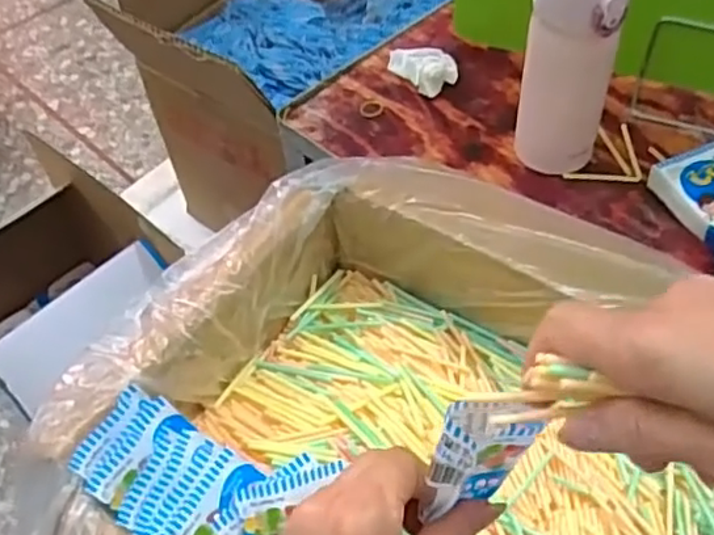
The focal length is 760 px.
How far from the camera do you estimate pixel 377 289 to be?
0.591 metres

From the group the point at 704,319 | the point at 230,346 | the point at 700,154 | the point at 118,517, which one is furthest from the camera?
the point at 700,154

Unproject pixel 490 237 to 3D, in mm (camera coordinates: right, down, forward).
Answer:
(94, -21, 531)

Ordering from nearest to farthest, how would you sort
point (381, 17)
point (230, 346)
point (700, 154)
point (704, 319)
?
1. point (704, 319)
2. point (230, 346)
3. point (700, 154)
4. point (381, 17)

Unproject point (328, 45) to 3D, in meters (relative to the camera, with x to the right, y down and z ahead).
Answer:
(-0.034, -0.274, 0.933)

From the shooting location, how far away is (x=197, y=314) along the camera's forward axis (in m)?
0.489

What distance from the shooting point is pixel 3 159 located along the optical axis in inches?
64.81

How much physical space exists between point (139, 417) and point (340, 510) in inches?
7.07

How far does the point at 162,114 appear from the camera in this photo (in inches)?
38.77

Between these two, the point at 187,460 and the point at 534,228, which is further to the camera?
the point at 534,228

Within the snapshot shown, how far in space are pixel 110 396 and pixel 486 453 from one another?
239mm

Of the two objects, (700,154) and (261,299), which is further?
(700,154)

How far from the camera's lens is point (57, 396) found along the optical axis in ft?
1.498

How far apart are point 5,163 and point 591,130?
1.397 m

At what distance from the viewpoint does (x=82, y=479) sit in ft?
1.383

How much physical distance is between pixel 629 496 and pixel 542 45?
32.9 centimetres

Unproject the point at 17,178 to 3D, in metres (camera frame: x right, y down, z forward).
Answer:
(-0.701, -0.183, 1.605)

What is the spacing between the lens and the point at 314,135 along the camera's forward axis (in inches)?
27.45

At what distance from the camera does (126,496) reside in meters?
0.420

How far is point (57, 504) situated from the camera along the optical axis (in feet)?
1.375

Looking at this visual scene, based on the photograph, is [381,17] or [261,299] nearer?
[261,299]

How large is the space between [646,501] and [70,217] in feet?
2.457

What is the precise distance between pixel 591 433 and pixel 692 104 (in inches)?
21.21
